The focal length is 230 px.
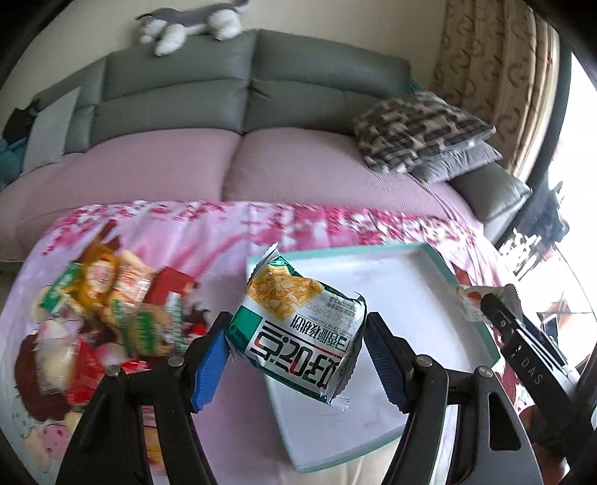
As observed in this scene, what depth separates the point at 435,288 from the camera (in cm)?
30.8

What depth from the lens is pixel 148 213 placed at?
0.331m

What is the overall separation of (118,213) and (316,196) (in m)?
0.387

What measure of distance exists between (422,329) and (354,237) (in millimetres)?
180

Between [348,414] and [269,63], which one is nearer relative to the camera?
[348,414]

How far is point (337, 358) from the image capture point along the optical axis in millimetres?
95

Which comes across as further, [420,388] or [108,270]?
[108,270]

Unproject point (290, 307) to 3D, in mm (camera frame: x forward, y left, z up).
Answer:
(103, 3, -23)

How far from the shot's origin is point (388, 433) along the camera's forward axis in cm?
16.4

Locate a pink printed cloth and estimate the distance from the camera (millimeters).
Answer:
(209, 238), 314 millimeters

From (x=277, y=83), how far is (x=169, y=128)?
477 mm

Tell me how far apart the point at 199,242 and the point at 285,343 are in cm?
25.6

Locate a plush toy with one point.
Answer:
(190, 22)

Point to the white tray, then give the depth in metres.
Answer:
(403, 283), 0.308 metres

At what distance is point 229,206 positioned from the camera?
37.8 cm

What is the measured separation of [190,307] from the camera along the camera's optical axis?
0.239 m

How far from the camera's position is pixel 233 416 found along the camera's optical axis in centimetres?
16.7

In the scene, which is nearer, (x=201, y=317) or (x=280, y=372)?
(x=280, y=372)

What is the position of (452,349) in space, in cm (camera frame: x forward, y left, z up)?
(23.5, -20.6, -12.3)

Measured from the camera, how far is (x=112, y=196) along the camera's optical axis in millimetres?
376
